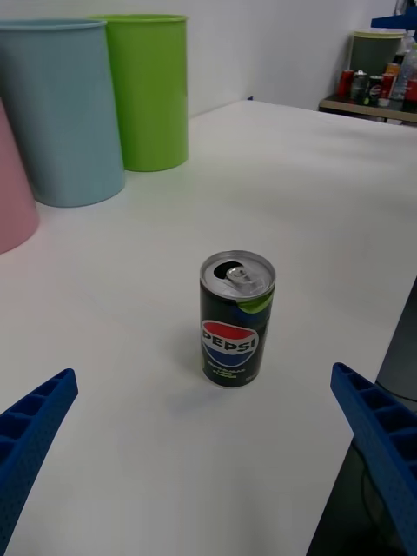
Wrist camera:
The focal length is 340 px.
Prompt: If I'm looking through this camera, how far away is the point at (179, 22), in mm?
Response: 503 millimeters

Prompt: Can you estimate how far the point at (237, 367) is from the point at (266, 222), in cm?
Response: 27.0 centimeters

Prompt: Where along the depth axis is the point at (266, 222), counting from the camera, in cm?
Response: 48.1 centimeters

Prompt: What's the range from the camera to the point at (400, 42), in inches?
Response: 57.2 inches

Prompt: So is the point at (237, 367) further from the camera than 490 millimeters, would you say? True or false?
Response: False

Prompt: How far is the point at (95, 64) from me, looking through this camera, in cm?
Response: 43.0 centimeters

